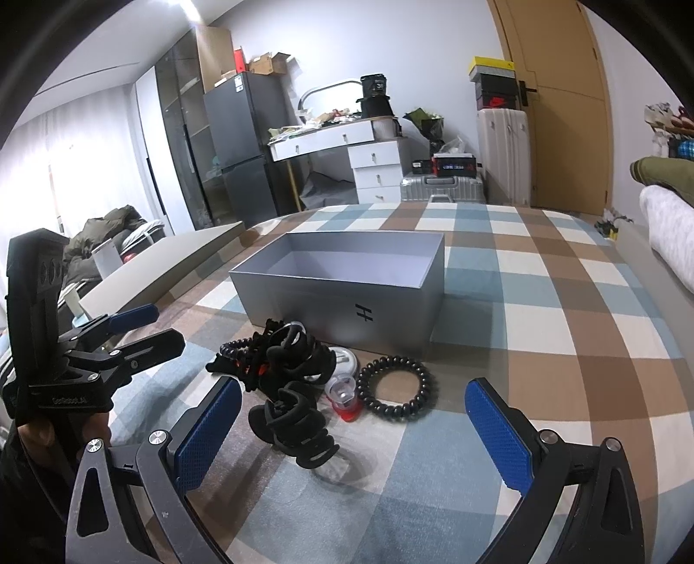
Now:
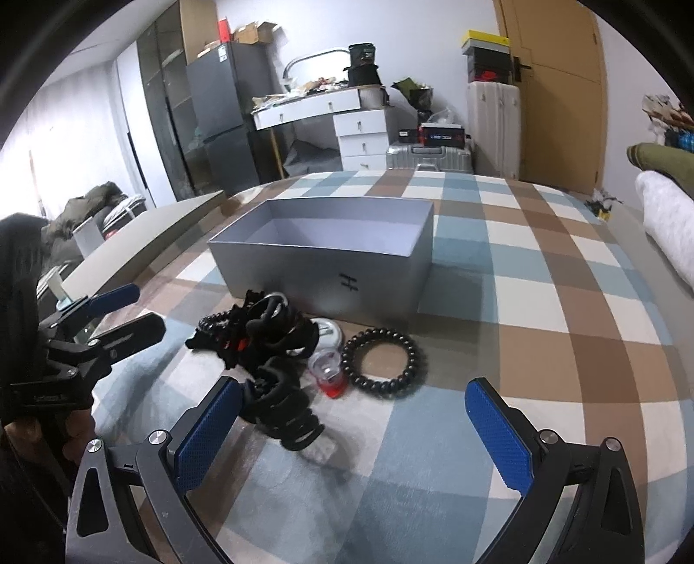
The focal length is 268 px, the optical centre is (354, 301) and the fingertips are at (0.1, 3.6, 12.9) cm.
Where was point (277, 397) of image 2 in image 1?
[295, 417]
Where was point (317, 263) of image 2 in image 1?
[334, 295]
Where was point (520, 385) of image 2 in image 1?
[529, 406]
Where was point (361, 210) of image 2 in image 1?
[375, 243]
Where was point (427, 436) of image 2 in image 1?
[438, 457]
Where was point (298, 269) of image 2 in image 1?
[316, 300]
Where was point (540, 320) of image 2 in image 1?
[548, 344]
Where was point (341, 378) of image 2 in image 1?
[356, 402]
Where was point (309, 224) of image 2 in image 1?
[327, 257]
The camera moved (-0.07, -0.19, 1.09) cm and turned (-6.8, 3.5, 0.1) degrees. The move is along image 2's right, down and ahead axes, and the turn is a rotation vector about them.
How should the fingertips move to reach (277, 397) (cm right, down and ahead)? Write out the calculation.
Match in image 1: (295, 417)
Lens distortion: too large to triangulate
Depth ≈ 11.4 cm
Right of the camera ≈ -3.5 cm
Down from the camera ≈ 4.4 cm
Offset = (right, down, depth) − fingertips = (-3.5, 4.4, 11.4) − (0.1, 3.6, 12.9) = (-3.6, 0.8, -1.5) cm
Between the fingers? maybe
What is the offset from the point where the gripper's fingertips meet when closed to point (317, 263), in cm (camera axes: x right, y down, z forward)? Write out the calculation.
Match in image 1: (334, 295)
Lens distortion: small
With the camera's turn undone = (334, 295) rotated by (6.8, -3.5, -0.1) degrees = (317, 263)
Disparity in x = 317 − 317 = 0 px, too small to triangulate
Depth ≈ 17.4 cm
Right of the camera = (x − centre x) × depth ÷ focal length = (317 − 354) × 17.4 ÷ 268 = -2.4 cm
Down from the camera = (y − centre y) × depth ÷ focal length = (263 − 301) × 17.4 ÷ 268 = -2.5 cm
Offset = (right, down, depth) − fingertips = (-2.4, -2.5, 17.4) − (0.1, 3.6, 12.9) = (-2.5, -6.1, 4.5) cm
Between the fingers? no
